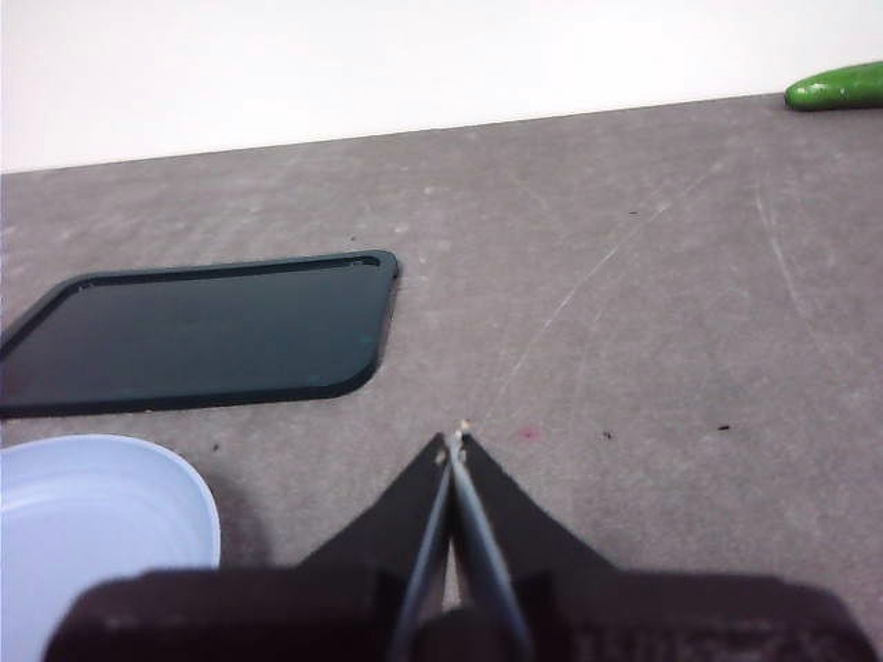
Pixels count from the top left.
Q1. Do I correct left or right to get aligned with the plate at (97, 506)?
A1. left

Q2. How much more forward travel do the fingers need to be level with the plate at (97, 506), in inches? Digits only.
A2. 5.2

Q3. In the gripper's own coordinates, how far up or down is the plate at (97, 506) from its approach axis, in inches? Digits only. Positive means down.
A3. 4.5

